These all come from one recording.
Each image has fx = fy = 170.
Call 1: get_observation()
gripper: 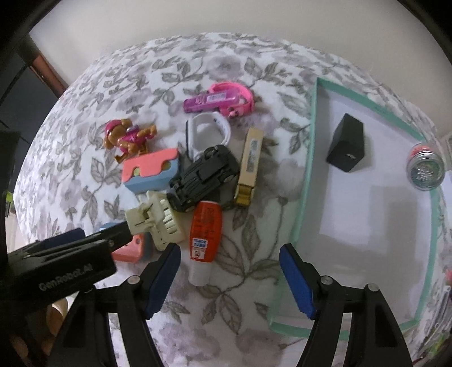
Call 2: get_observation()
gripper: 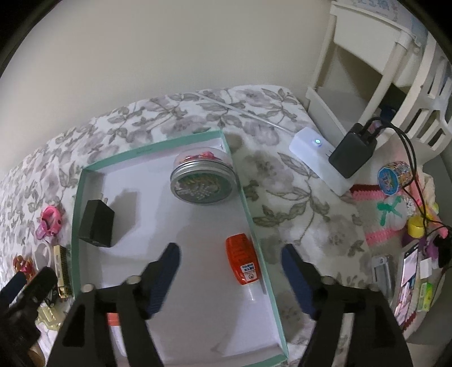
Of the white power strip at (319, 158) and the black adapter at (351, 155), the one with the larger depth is the white power strip.
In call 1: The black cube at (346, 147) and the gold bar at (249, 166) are 97 mm apart.
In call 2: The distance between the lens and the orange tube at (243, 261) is 164 mm.
